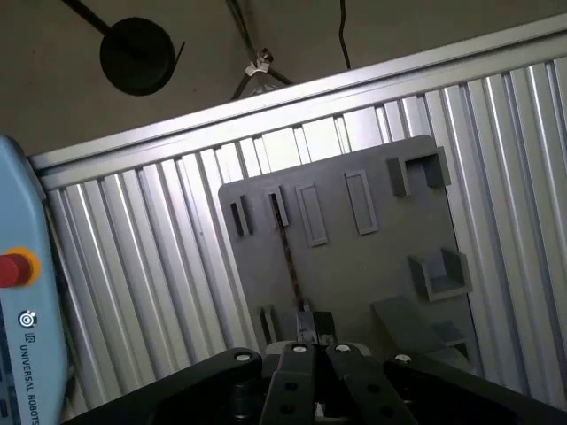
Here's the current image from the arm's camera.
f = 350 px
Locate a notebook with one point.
The camera can't see the notebook from here.
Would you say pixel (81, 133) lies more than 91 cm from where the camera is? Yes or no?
Yes.
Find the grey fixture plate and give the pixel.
(372, 266)
